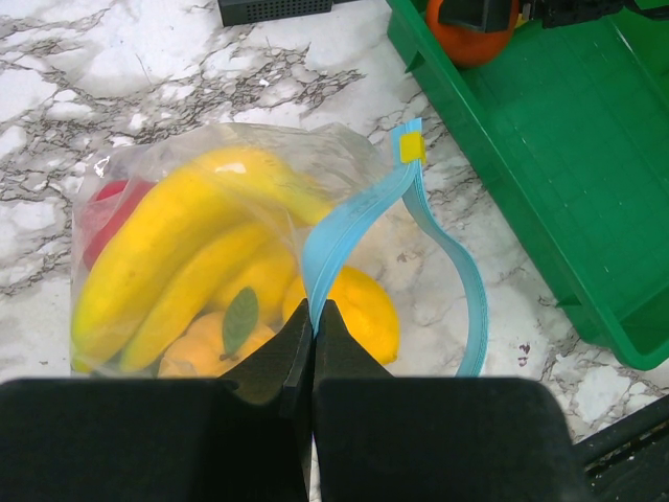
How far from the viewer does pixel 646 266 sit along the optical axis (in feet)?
1.255

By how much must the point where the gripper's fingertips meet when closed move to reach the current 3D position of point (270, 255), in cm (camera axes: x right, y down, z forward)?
(-3.2, -1.9, 8.6)

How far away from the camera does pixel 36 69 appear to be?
0.337 m

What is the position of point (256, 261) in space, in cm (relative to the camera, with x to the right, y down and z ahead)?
(-4.6, 0.3, 23.3)

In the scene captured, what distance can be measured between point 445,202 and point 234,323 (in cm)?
22.5

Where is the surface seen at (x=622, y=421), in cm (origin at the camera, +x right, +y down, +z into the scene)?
(25.6, 14.9, 36.4)

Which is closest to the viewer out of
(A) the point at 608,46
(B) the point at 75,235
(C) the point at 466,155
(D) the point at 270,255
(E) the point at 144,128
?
(D) the point at 270,255

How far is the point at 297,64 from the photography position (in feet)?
1.203

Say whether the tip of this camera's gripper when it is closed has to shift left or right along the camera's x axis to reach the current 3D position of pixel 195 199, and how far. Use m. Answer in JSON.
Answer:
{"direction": "left", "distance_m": 0.064}

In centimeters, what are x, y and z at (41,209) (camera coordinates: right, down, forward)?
(-23.7, -3.7, 32.4)

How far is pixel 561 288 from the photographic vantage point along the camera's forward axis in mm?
349

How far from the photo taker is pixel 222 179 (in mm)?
200

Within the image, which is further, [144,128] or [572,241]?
[572,241]

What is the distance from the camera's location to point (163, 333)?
0.723ft

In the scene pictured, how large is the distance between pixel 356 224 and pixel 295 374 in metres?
0.060

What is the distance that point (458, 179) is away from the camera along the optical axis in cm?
37.2

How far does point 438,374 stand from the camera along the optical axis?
347 millimetres

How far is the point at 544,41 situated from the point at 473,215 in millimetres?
196

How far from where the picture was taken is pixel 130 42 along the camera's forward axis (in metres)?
0.350

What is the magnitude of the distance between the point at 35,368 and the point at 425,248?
326 mm

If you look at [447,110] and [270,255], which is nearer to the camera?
[270,255]

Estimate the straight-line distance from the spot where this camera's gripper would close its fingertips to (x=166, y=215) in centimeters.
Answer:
10.2

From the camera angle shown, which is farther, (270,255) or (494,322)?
(494,322)

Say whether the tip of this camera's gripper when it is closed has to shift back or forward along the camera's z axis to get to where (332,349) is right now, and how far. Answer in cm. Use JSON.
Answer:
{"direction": "back", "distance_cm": 5.5}

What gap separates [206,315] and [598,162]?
38.2 centimetres

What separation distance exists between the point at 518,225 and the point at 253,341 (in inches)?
9.93

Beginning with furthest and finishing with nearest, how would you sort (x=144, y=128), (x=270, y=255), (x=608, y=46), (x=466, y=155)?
(x=608, y=46), (x=466, y=155), (x=144, y=128), (x=270, y=255)
